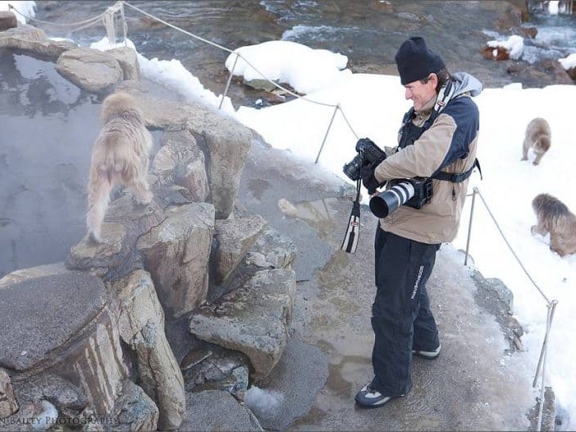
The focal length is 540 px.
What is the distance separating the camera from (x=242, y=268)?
4329 mm

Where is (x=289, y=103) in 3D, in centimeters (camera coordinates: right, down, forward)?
(3, -200, 953)

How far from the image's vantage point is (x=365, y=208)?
585 cm

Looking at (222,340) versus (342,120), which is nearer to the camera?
(222,340)

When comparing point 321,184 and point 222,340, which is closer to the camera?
point 222,340

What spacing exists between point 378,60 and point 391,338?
9626mm

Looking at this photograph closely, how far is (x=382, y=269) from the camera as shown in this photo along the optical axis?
3.29 m

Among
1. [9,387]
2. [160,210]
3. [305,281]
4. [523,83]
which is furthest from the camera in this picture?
[523,83]

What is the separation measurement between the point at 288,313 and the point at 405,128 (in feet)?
5.55

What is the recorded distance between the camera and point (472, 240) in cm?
698

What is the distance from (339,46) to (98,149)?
9.74m

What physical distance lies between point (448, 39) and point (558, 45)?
10.5ft

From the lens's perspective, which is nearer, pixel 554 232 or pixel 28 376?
pixel 28 376

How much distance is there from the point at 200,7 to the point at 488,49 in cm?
745

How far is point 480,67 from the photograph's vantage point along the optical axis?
12749mm

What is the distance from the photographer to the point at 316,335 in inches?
168

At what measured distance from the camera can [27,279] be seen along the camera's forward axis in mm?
3139

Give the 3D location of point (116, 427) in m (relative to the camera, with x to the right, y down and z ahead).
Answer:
(-0.93, 1.14, 2.89)

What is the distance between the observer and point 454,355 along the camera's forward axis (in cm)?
407

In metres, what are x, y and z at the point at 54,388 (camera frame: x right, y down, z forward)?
(-1.19, 0.88, 2.71)

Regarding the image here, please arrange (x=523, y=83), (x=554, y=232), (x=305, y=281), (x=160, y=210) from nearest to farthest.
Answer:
(x=160, y=210), (x=305, y=281), (x=554, y=232), (x=523, y=83)

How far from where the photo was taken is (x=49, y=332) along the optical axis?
2.76m

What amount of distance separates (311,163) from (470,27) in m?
9.98
